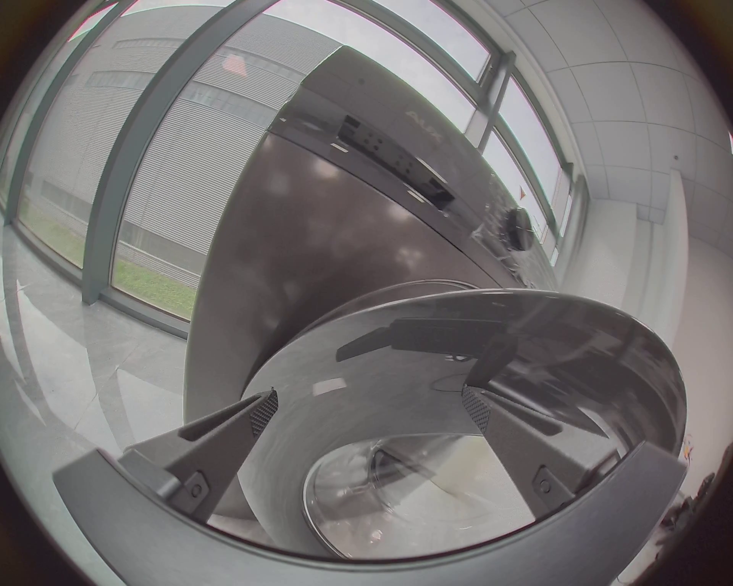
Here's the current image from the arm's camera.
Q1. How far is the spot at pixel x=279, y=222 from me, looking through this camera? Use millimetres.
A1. The spot at pixel x=279, y=222 appears at a camera distance of 135mm.

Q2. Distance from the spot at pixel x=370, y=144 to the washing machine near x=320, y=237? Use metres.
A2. Taking depth into account, the washing machine near x=320, y=237 and the spot at pixel x=370, y=144 are 0.086m apart.

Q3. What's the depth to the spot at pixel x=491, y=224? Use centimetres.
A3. From where the picture was taken, the spot at pixel x=491, y=224 is about 19.5cm away.

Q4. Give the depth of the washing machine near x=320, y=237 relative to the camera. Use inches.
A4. The camera sees the washing machine near x=320, y=237 at a depth of 5.9in.

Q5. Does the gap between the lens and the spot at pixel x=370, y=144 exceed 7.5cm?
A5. yes

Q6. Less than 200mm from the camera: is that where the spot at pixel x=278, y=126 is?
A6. yes

